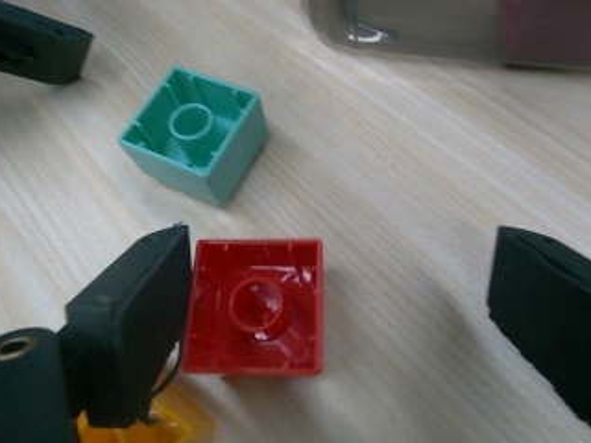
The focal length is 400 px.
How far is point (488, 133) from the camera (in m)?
0.135
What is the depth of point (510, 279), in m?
0.081
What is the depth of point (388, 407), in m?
0.104
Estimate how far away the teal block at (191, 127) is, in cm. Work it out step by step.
True size ~ 3.7 cm
Endpoints: (147, 101), (252, 164)
Apparent size = sqrt((252 - 147)**2 + (164 - 101)**2) = 122 px
Distance = focal length * true size / apparent size = 400 * 3.7 / 122 = 12.1 cm
